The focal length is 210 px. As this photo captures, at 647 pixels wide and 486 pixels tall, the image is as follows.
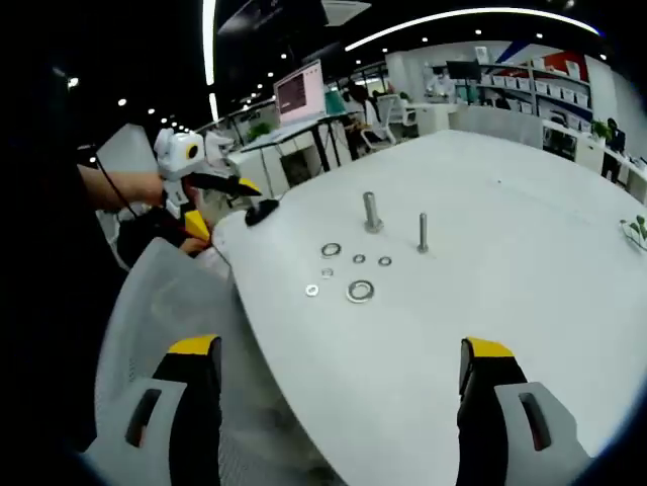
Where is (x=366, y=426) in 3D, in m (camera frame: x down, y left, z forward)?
(0.161, -0.031, 0.142)

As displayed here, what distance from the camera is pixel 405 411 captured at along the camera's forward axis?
0.472 ft

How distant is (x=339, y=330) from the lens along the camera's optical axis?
236 millimetres

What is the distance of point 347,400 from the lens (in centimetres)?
16.8

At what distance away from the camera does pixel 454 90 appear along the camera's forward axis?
2355mm

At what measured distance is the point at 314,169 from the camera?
7.862 ft

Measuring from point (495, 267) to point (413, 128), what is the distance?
3.159m

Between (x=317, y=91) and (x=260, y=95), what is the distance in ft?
13.295

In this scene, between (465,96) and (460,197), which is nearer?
(460,197)

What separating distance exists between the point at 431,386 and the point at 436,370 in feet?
0.058

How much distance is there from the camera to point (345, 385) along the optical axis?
182mm

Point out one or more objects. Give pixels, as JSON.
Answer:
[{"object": "chair", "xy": [168, 304]}]

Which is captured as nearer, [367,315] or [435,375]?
[435,375]

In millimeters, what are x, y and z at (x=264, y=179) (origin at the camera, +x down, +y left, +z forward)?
(-674, 663, 1976)

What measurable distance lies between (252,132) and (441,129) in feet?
9.500

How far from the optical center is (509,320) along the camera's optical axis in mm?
171

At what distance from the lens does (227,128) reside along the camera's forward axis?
3534 millimetres
